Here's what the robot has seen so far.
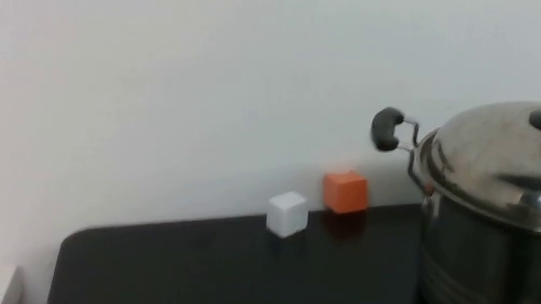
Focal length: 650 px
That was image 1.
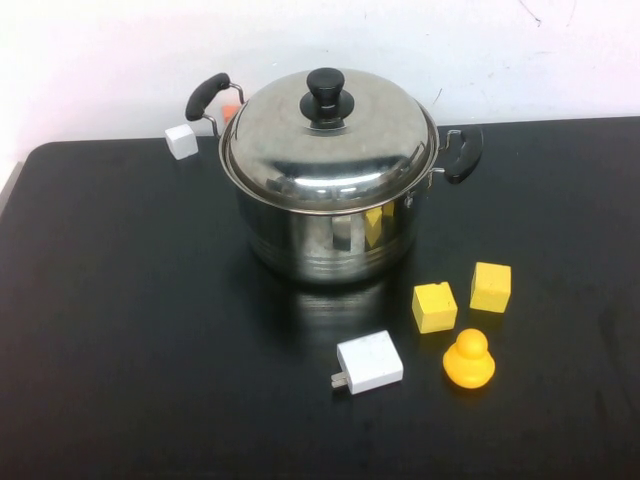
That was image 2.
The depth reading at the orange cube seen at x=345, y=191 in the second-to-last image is 27 inches.
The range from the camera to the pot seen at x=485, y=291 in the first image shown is 19 inches.
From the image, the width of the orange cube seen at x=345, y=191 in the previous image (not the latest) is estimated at 2 inches.
